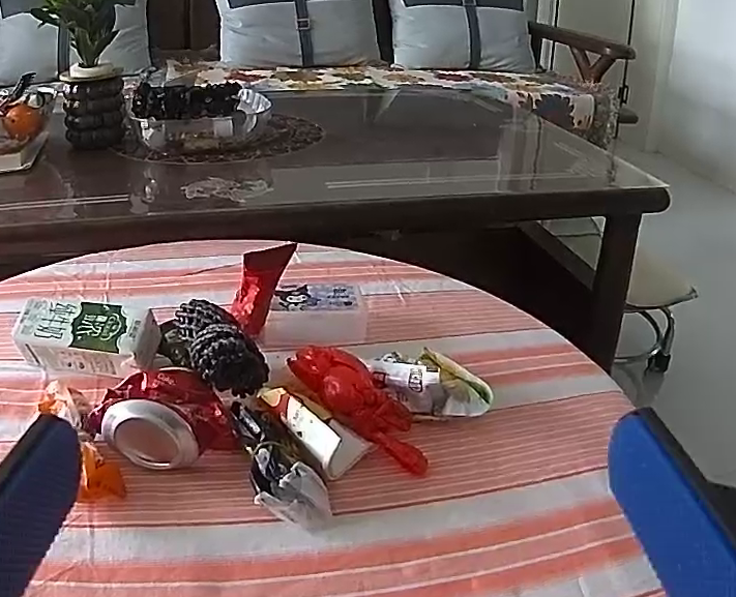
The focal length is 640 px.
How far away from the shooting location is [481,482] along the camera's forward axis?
41.8cm

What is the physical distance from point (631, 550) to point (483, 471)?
11.9cm

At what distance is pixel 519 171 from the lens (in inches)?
36.56

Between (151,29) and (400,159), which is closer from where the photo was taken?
(400,159)

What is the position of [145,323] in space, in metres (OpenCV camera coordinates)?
(-0.174, 0.021, 0.480)

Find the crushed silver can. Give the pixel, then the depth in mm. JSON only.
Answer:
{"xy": [149, 431], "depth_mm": 382}

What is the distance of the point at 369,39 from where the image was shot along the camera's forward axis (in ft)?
6.95

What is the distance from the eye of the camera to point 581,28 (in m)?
3.23

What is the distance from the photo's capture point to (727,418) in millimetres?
1177

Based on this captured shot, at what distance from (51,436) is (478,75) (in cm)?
218.6

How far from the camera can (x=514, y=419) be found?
477 millimetres

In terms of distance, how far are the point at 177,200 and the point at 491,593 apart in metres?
0.60

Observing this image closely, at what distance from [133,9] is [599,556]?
82.66 inches

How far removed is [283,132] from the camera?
3.452ft

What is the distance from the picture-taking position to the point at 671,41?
273.7 centimetres

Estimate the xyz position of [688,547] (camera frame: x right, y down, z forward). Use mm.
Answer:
(50, 40, 86)

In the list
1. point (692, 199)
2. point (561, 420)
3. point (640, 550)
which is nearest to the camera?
point (640, 550)

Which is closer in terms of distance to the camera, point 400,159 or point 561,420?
point 561,420
